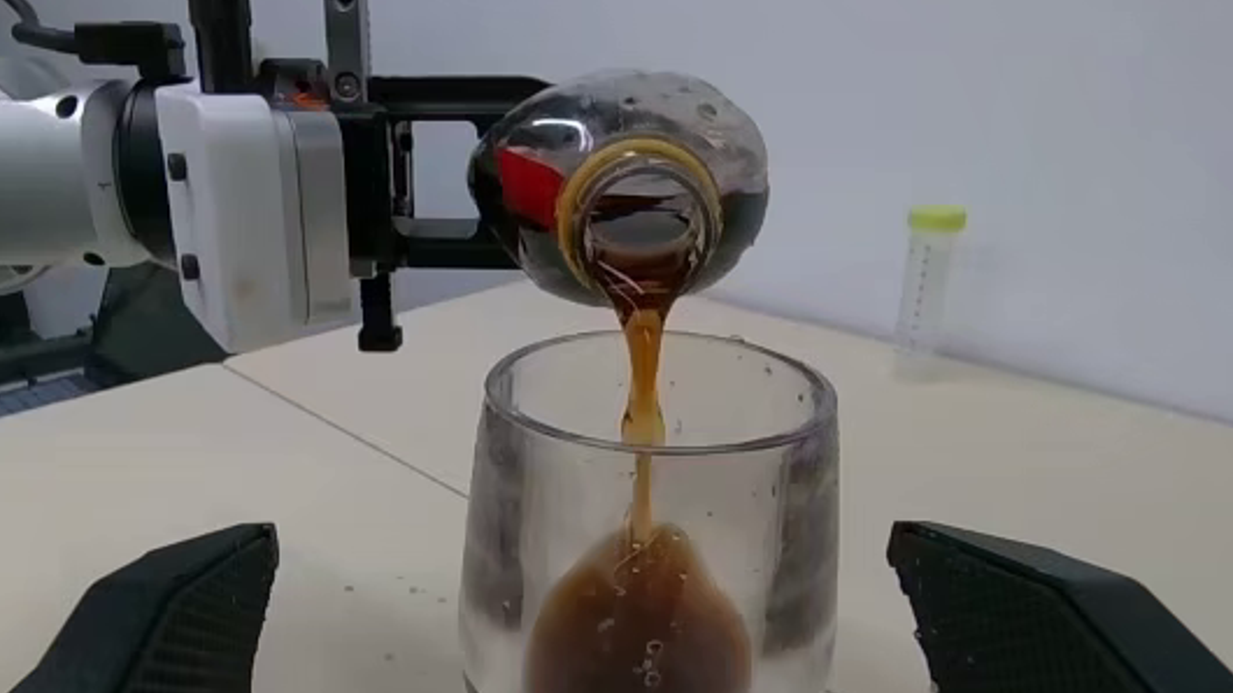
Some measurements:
### What distance is the bottle at pixel (619, 184) from the camera at?
16.1 cm

### teleop here, will the bottle at pixel (619, 184) fit between the pads at 12 cm open?
yep

